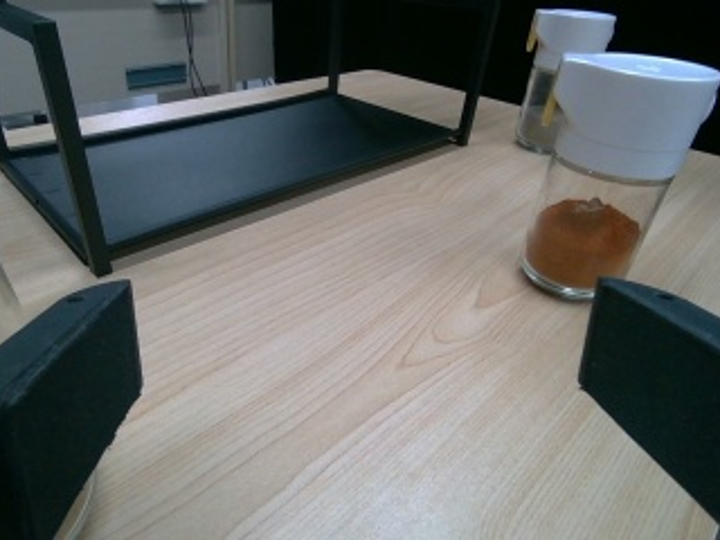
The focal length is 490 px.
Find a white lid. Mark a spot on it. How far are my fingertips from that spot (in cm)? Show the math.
Where the fingertips would meet: at (349, 303), depth ~ 11.4 cm
White lid: at (635, 97), depth ~ 22.7 cm
Ahead = object depth - fingertip depth = 22.7 - 11.4 = 11.3 cm
Right of the fingertips ~ 14.4 cm
Down from the fingertips ~ -8.8 cm
Distance = sqrt(ahead**2 + right**2 + down**2) = sqrt(11.3**2 + 14.4**2 + (-8.8)**2) = 20.3 cm
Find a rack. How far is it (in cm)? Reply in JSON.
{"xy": [127, 187], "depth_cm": 37.3}
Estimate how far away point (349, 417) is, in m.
0.211
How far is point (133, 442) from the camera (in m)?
0.195
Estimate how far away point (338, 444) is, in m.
0.199
